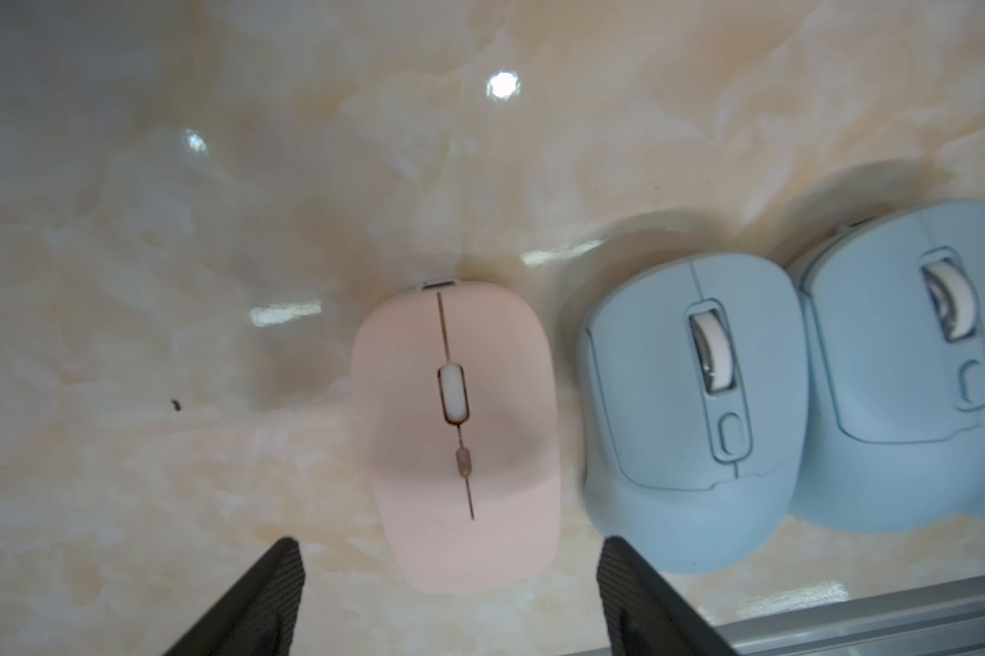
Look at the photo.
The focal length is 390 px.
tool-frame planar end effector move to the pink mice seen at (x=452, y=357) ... Left 0 millimeters; up 39 millimeters.
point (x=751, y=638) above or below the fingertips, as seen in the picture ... Below.
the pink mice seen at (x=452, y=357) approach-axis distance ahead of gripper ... 27 millimeters.
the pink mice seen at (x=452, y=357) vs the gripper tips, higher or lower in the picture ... Higher.
